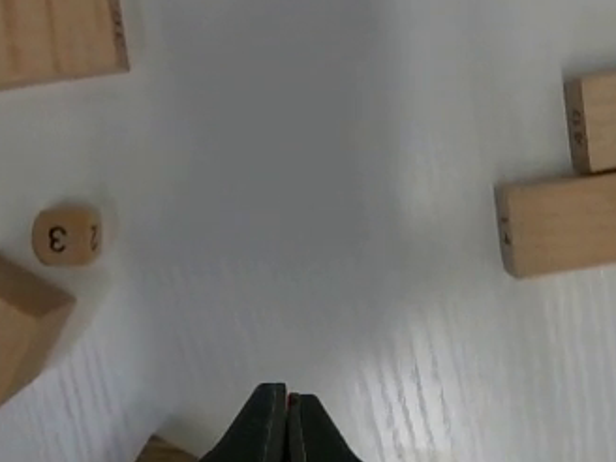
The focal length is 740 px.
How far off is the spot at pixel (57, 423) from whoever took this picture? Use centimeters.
Roughly 22.5 centimeters from the viewpoint.
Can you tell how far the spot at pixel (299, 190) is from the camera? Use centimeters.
Looks like 21.7 centimeters.
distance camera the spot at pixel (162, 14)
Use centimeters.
Approximately 21.3 centimeters.
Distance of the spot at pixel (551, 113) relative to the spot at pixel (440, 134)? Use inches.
Looks like 1.2 inches.
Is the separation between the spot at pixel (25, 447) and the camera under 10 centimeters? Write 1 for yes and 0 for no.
0
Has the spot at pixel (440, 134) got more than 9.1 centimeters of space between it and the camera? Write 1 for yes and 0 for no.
1
